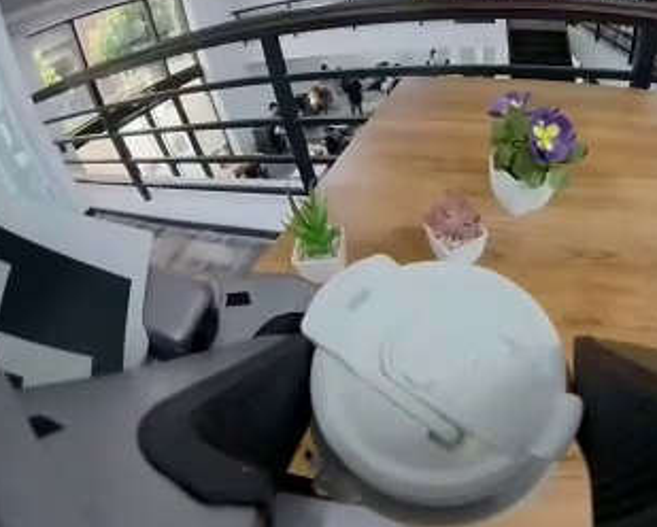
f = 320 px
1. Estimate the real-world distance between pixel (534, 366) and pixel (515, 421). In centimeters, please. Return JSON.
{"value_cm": 1.5}
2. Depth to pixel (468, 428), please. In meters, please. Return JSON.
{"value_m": 0.069}
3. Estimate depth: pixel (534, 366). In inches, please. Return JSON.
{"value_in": 2.8}
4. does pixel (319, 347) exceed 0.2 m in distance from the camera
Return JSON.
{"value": false}
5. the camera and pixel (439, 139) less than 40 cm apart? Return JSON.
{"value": false}
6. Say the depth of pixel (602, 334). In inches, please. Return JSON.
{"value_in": 9.0}
